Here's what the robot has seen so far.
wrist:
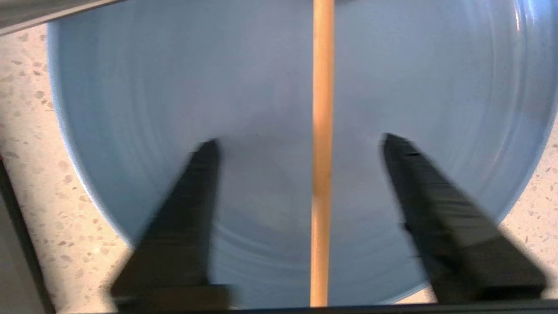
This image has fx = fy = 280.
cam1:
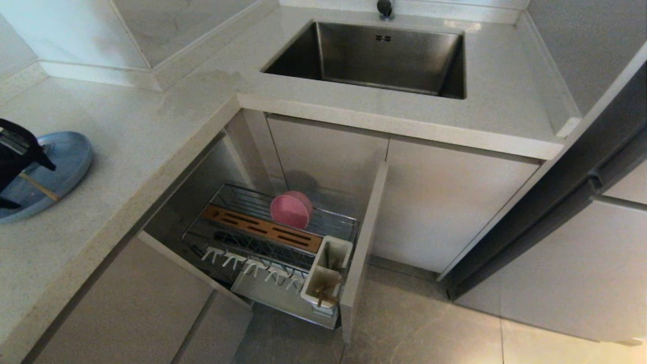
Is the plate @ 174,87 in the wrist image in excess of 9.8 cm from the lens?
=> Yes.
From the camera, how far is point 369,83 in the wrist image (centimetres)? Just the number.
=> 13.9
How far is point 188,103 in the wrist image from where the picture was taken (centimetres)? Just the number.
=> 12.9
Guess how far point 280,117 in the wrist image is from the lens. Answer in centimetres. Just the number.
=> 13.7
